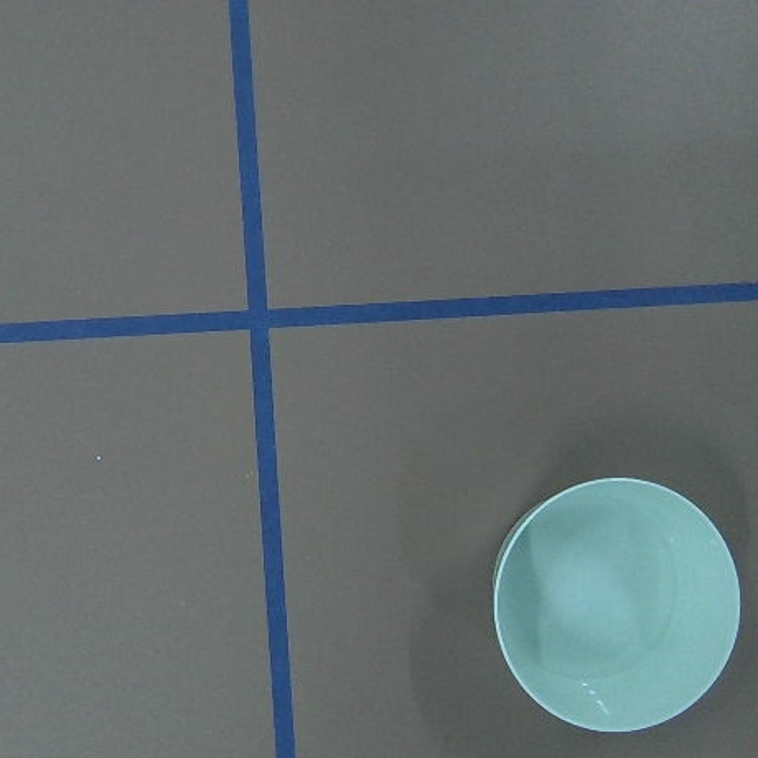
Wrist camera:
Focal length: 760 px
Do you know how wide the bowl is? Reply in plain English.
Roughly 118 mm.
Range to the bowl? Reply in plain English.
407 mm or so.
